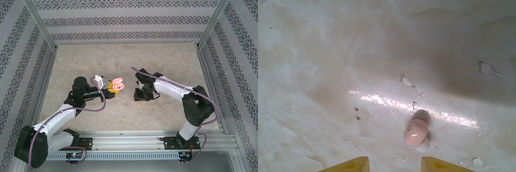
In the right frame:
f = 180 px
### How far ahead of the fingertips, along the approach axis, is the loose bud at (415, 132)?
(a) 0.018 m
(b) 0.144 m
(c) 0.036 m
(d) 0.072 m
c

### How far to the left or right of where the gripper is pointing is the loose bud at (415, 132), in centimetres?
1.5 cm to the right

